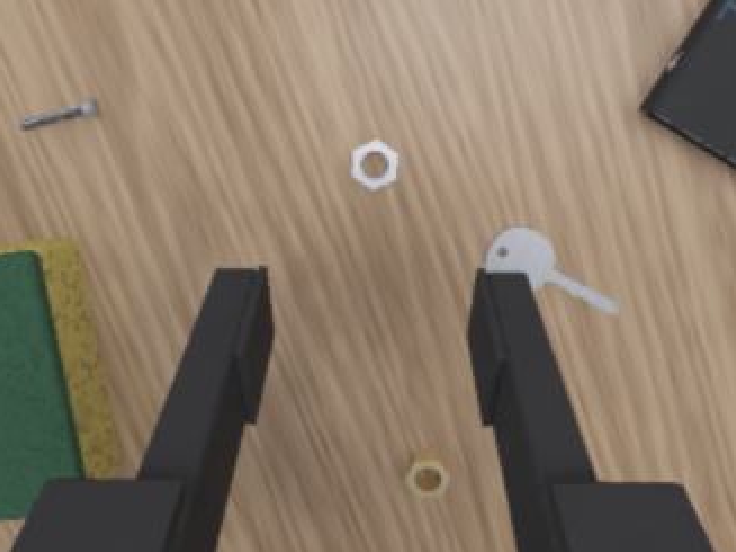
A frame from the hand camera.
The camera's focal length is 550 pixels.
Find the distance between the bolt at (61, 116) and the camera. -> Roughly 0.205 metres
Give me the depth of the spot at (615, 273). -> Roughly 0.212 metres
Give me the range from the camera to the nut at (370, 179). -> Roughly 0.200 metres
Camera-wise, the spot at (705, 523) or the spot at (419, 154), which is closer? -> The spot at (419, 154)
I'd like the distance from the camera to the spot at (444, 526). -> Roughly 0.248 metres
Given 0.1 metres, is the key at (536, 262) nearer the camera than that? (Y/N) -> N
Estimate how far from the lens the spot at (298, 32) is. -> Roughly 0.196 metres
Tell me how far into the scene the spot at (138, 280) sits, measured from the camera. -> Roughly 0.227 metres
